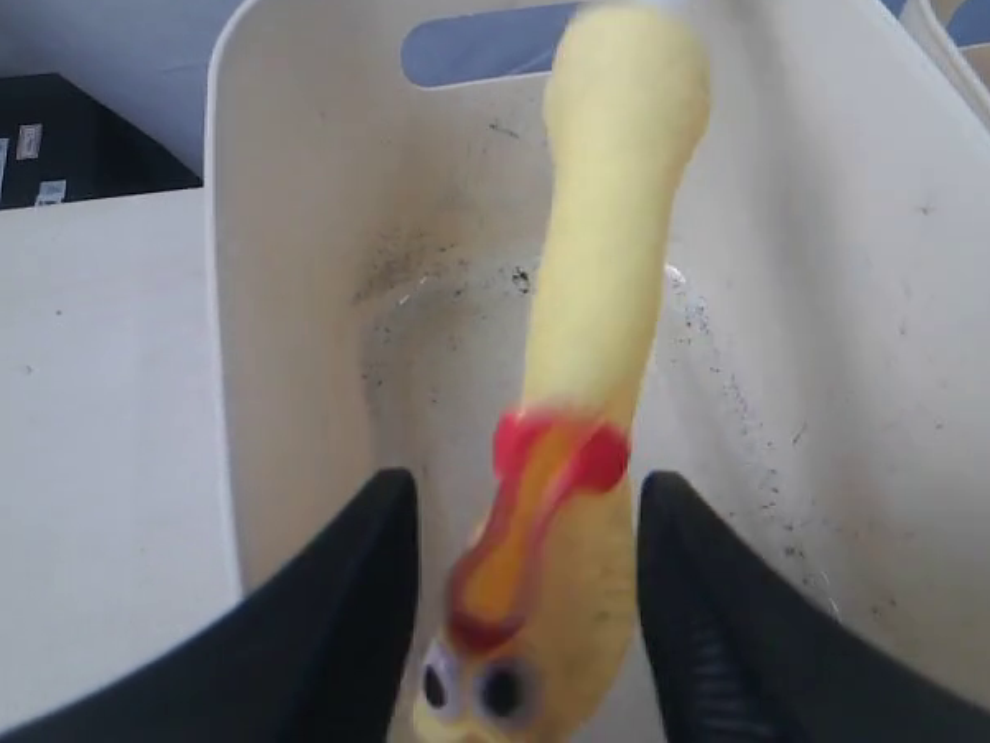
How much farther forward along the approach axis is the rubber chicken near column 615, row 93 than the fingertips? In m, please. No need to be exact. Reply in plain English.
The axial distance from the jaws to the rubber chicken near column 615, row 93 is 0.05 meters.
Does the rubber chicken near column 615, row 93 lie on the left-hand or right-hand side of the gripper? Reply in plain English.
With the gripper as reference, the rubber chicken near column 615, row 93 sits to the right.
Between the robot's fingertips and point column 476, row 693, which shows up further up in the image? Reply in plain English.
In the image, the robot's fingertips appear further up.
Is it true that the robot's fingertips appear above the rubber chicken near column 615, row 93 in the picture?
No.
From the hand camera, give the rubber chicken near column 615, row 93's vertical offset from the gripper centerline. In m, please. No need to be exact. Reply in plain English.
The TCP, moving up or down in the tool frame to center on the rubber chicken near column 615, row 93, needs to go 0.06 meters up.
